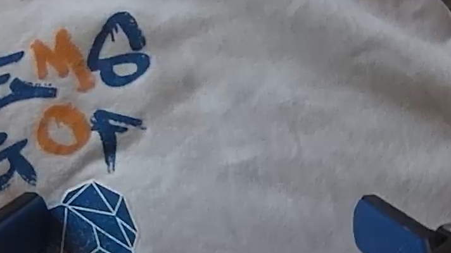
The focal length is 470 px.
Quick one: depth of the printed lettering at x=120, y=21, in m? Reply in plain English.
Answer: Along the camera's viewing axis, the printed lettering at x=120, y=21 is 0.167 meters out.
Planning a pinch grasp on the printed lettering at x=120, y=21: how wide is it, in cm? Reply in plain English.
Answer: The real width of the printed lettering at x=120, y=21 is roughly 2.2 centimeters.
